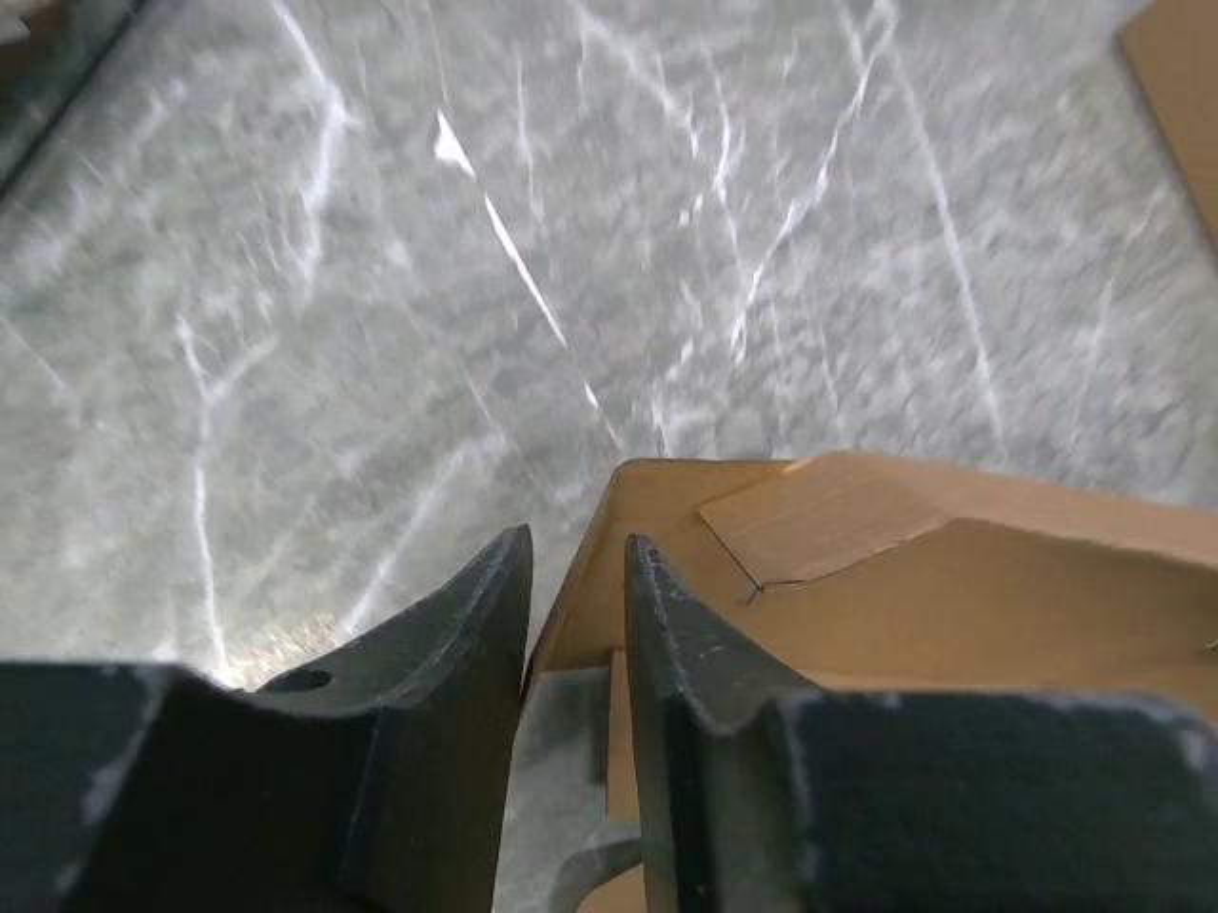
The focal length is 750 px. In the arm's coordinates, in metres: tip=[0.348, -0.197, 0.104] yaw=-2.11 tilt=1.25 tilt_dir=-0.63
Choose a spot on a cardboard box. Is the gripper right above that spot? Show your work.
Cardboard box: pixel (1169, 42)
Spot straight below the gripper: (512, 613)
Offset right in the picture ≈ 0.306 m
Offset up in the picture ≈ 0.290 m
Picture right, in the arm's axes = (cos(yaw), sin(yaw)) = (cos(-2.11), sin(-2.11)) = (-0.513, -0.858)
Picture up, in the arm's axes = (-sin(yaw), cos(yaw)) = (0.858, -0.513)
Move = offset right × picture right + offset up × picture up = 0.306 × (-0.513, -0.858) + 0.290 × (0.858, -0.513) = (0.092, -0.411) m
Goal = tip + move = (0.348, -0.197) + (0.092, -0.411) = (0.440, -0.608) m
Length of the move = √(0.092² + (-0.411)²) = 0.421 m
Lined up (within 0.02 m)? 0.421 ≥ 0.02, so no
